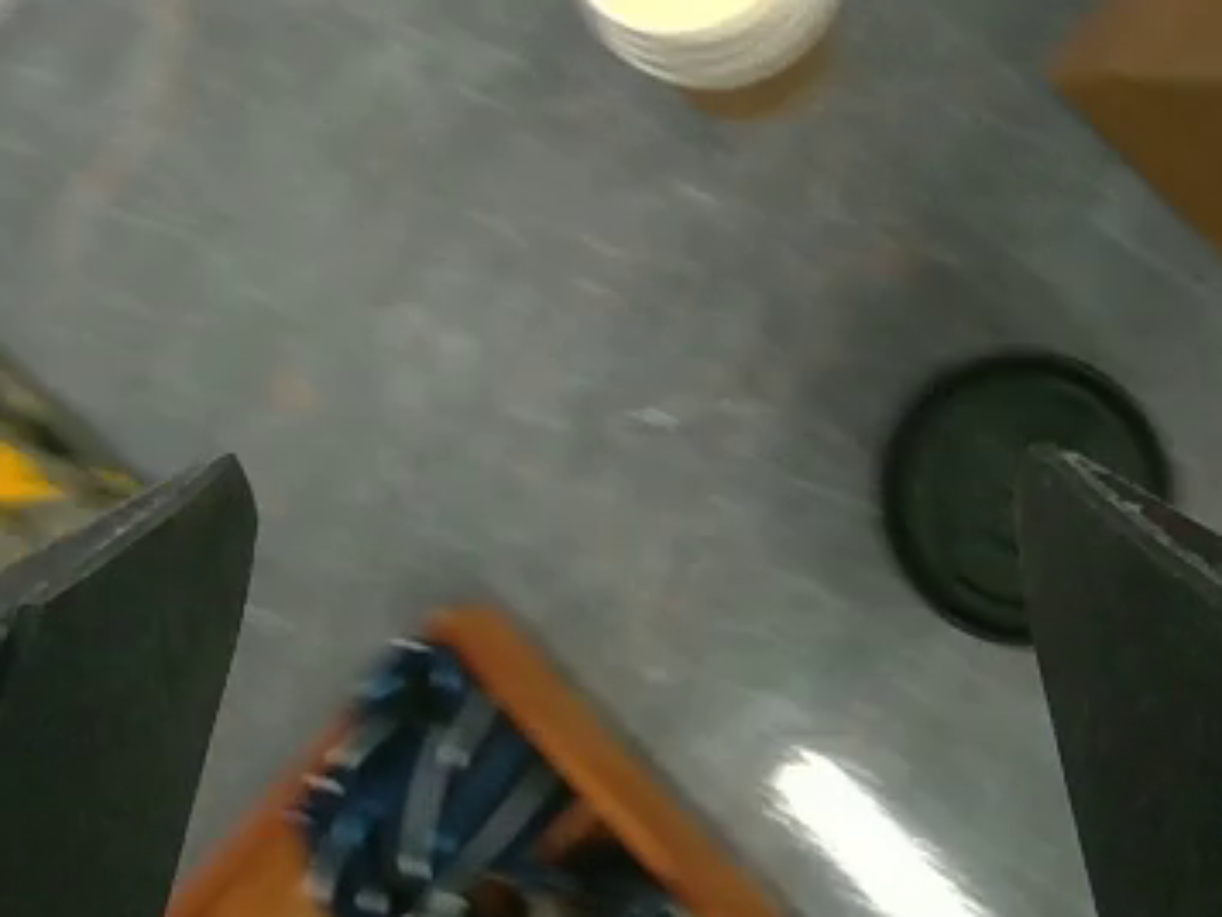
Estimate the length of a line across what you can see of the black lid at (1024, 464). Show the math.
True span ≈ 8.2 cm
Opposite edges: (912, 579), (1106, 380)
Span in the image = √((1106 - 912)² + (579 - 380)²) = 278 px
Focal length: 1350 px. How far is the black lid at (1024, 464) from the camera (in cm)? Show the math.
Depth = focal length × true span / span in the image = 1350 × 8.2 / 278 = 39.8 cm
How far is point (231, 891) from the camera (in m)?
0.52
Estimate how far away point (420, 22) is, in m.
0.59
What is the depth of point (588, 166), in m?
0.56
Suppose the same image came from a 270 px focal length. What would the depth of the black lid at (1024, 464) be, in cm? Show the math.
Depth = focal length × true span / span in the image = 270 × 8.2 / 278 = 8.0 cm
